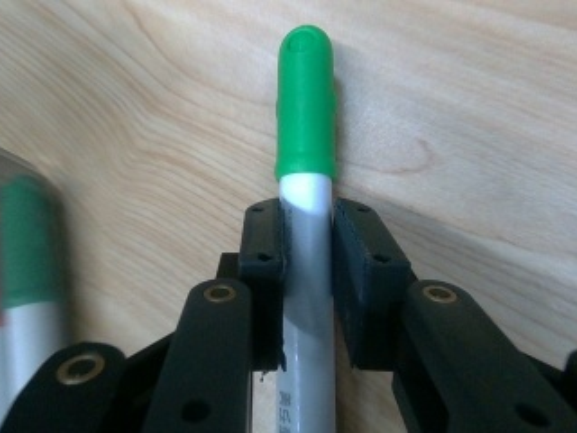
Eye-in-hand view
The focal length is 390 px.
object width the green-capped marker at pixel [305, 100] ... 1.5 cm
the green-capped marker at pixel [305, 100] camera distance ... 9.8 cm
